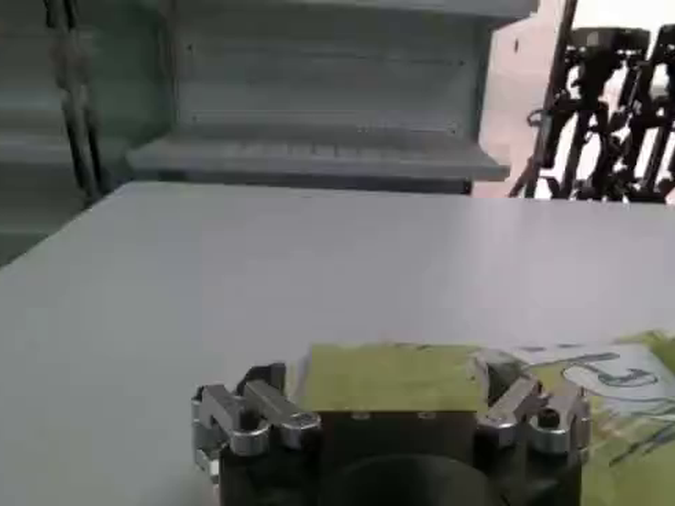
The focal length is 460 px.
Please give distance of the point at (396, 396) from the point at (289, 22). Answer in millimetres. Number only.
1252
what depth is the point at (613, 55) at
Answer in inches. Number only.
42.3
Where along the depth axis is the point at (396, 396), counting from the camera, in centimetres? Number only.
27.3
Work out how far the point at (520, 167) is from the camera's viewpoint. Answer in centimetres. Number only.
144.5
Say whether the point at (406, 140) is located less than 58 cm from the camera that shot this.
No
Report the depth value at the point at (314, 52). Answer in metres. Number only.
1.307
